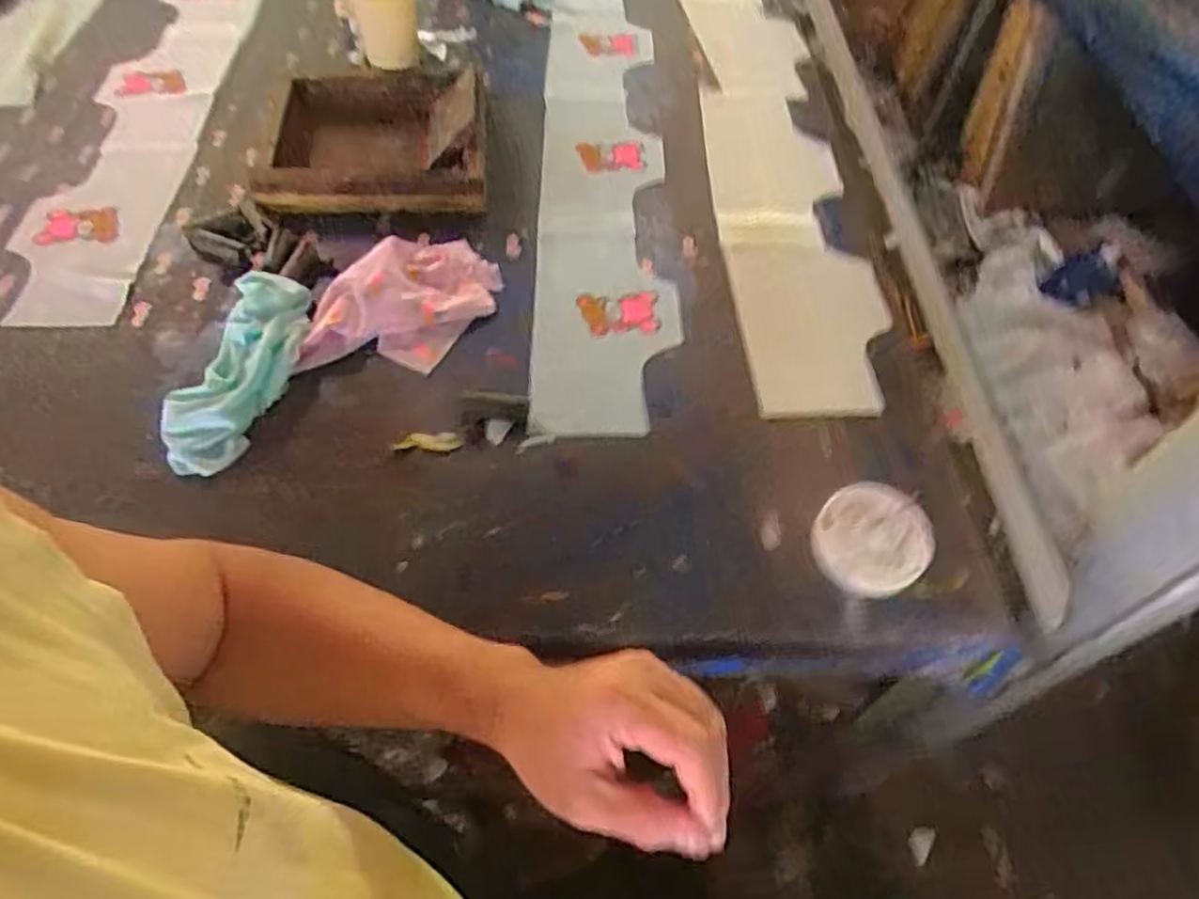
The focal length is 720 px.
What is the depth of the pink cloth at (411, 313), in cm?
73.9
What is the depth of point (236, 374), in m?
0.68
